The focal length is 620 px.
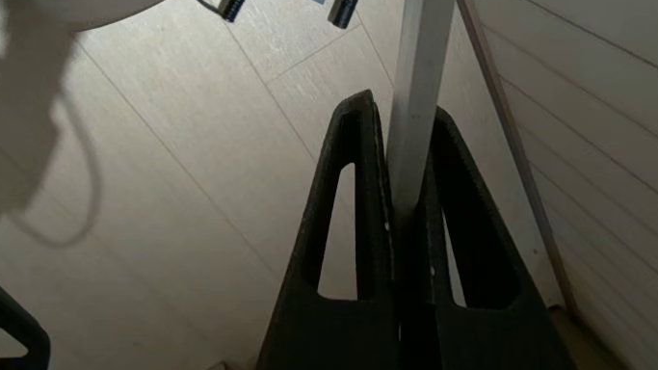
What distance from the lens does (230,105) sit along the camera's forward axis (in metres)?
1.110

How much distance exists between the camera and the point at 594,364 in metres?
1.753

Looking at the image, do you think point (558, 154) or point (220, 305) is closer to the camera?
point (558, 154)

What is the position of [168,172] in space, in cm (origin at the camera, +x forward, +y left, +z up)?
(114.4, 29.4, 2.4)

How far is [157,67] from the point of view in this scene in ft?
3.354

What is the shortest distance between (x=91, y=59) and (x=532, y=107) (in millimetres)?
772

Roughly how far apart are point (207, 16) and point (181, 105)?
0.546ft

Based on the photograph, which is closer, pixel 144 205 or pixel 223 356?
pixel 144 205

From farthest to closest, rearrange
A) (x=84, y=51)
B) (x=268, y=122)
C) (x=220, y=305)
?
(x=220, y=305) → (x=268, y=122) → (x=84, y=51)

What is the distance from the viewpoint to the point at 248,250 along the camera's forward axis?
1317 mm

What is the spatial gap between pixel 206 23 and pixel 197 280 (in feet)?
1.834

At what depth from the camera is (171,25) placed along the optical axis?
0.987 meters

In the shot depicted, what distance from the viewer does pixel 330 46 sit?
111.1cm

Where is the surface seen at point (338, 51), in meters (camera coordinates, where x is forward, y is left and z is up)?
(1.121, -0.017, 0.245)

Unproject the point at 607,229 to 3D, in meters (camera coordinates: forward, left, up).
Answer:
(1.182, -0.527, -0.083)

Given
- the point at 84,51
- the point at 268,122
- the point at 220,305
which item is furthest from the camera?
the point at 220,305

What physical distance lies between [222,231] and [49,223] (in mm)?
320

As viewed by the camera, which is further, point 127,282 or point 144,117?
point 127,282

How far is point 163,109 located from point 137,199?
19.1 cm

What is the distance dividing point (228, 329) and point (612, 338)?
0.991m

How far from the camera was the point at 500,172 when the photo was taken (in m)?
1.469

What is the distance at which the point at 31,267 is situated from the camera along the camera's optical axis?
114.1 centimetres

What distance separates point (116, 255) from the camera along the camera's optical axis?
47.27 inches
